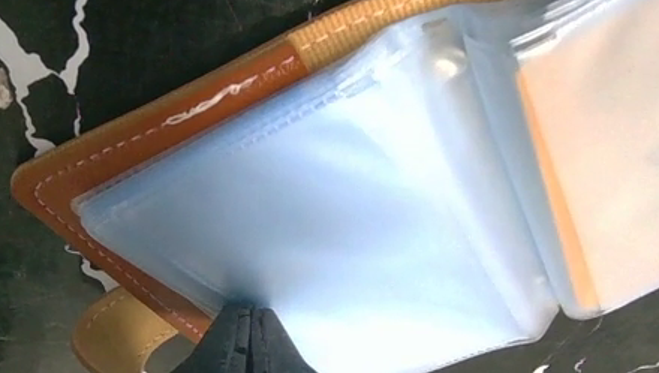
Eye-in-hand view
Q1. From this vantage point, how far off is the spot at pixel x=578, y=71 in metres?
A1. 0.101

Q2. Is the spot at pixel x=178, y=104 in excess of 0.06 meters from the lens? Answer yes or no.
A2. yes

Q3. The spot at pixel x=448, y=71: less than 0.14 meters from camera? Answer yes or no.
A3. yes

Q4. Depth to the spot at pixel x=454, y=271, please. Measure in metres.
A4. 0.141

